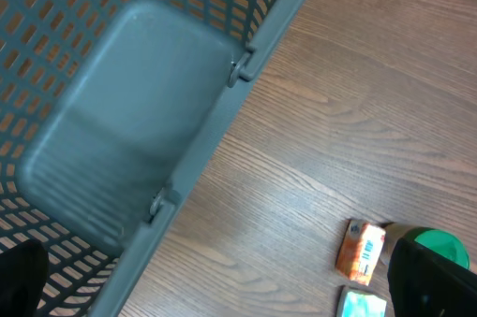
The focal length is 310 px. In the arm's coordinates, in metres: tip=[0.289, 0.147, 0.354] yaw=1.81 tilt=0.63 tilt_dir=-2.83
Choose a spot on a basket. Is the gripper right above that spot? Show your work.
Basket: pixel (81, 79)
Going straight down, the gripper lands at: (219, 214)
Gap right in the image: about -0.210 m
Gap up in the image: about 0.201 m
Image right, in the arm's axes = (cos(yaw), sin(yaw)) = (cos(1.81), sin(1.81)) = (-0.237, 0.972)
Image up, in the arm's axes = (-sin(yaw), cos(yaw)) = (-0.972, -0.237)
Move = gap right * image right + gap up * image up = -0.210 * (-0.237, 0.972) + 0.201 * (-0.972, -0.237) = (-0.146, -0.252) m
Goal = tip + move = (0.289, 0.147) + (-0.146, -0.252) = (0.143, -0.105) m
Length of the move = sqrt((-0.146)^2 + (-0.252)^2) = 0.291 m
Lined up (within 0.02 m)? 0.291 >= 0.02, so no
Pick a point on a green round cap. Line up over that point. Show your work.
Green round cap: pixel (438, 240)
Going straight down, the gripper lands at: (219, 214)
Gap right in the image: about 0.255 m
Gap up in the image: about -0.024 m
Image right, in the arm's axes = (cos(yaw), sin(yaw)) = (cos(1.81), sin(1.81)) = (-0.237, 0.972)
Image up, in the arm's axes = (-sin(yaw), cos(yaw)) = (-0.972, -0.237)
Move = gap right * image right + gap up * image up = 0.255 * (-0.237, 0.972) + (-0.024) * (-0.972, -0.237) = (-0.037, 0.254) m
Goal = tip + move = (0.289, 0.147) + (-0.037, 0.254) = (0.252, 0.401) m
Length of the move = sqrt((-0.037)^2 + 0.254^2) = 0.257 m
Lined up before the move (within 0.02 m)? 0.257 >= 0.02, so no
